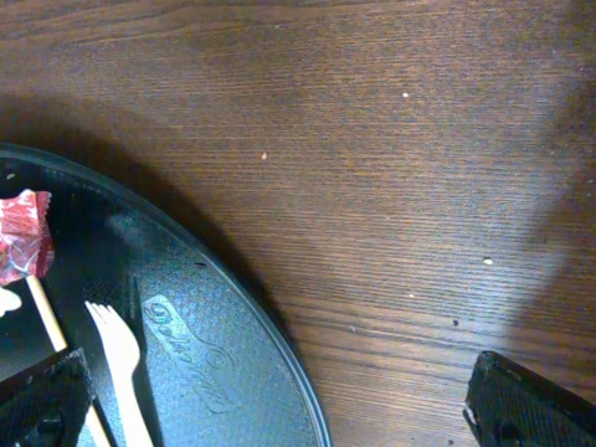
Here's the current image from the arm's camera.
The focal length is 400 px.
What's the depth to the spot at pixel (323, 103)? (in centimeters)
~17.1 centimeters
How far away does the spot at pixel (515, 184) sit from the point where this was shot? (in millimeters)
~163 millimeters
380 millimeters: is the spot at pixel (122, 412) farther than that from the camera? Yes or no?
no
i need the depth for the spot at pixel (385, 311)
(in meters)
~0.198 meters
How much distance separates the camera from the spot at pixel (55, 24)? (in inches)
~7.4 inches
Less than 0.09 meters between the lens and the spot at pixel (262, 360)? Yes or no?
no
